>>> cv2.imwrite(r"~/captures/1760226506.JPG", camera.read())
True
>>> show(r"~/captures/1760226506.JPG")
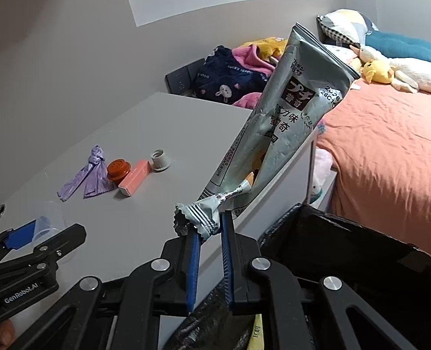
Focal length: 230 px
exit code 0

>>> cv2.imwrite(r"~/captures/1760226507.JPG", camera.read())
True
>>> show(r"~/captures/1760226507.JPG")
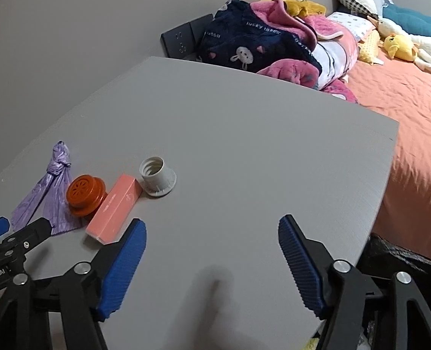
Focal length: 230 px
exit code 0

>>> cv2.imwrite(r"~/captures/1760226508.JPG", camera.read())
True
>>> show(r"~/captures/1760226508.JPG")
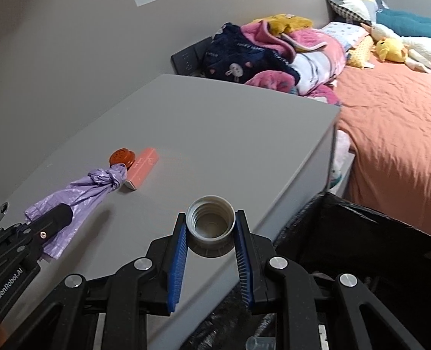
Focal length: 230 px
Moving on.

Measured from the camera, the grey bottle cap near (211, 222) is 116 mm away.
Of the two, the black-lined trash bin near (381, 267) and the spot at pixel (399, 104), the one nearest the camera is the black-lined trash bin near (381, 267).
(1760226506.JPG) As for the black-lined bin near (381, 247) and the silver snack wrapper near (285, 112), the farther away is the black-lined bin.
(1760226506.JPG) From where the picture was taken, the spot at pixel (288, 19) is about 1058 mm away.
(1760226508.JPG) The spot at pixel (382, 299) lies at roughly 332 mm from the camera.
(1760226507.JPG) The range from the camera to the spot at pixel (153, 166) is 209 mm.
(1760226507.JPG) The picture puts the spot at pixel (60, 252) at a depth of 188 mm.
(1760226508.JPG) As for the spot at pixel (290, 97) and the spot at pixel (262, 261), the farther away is the spot at pixel (290, 97).
